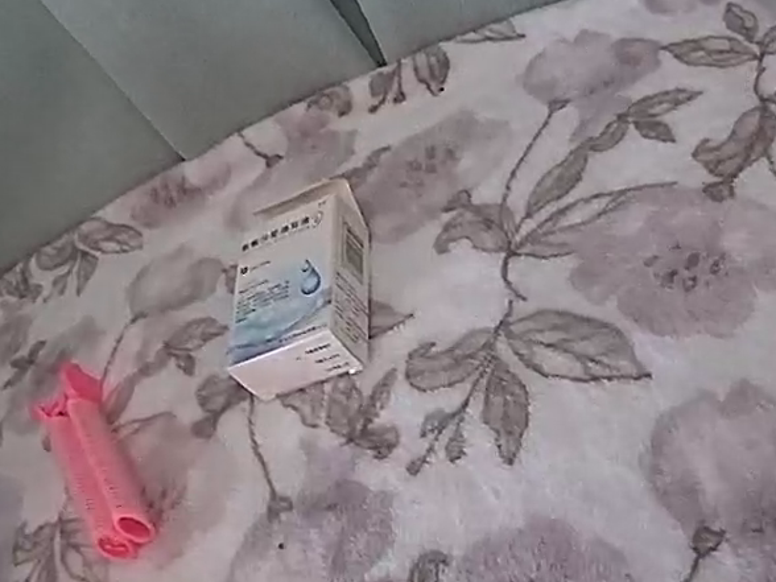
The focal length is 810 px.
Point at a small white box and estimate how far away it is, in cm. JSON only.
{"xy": [298, 322], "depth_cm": 27.8}
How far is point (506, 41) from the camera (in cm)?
34.2
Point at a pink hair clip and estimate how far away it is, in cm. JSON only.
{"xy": [100, 478], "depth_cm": 30.2}
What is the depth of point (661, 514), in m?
0.213
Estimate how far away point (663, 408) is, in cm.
22.8
